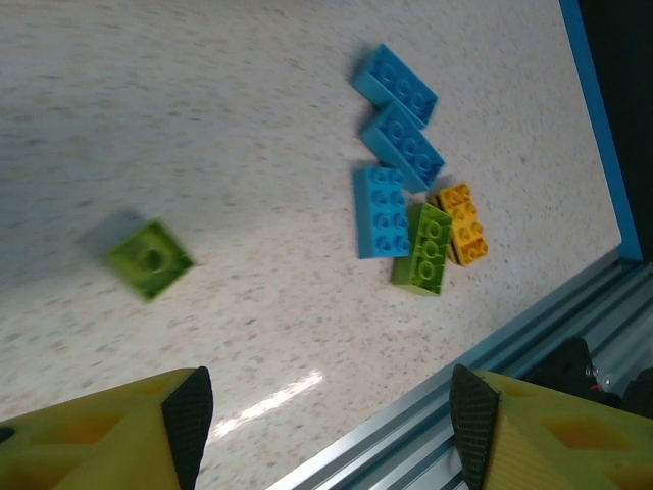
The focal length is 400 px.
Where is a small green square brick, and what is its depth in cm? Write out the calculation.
Location: (149, 260)
Opposite edges: (125, 280), (176, 238)
Apparent span = sqrt((176 - 125)^2 + (280 - 238)^2) = 66 px
Physical span ≈ 3.1 cm
Depth = focal length * physical span / apparent span = 400 * 3.1 / 66 = 18.8 cm
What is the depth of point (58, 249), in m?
0.196
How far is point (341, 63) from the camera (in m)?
0.296
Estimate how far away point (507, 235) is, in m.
0.376
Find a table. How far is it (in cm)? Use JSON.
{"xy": [236, 92], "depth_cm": 25.2}
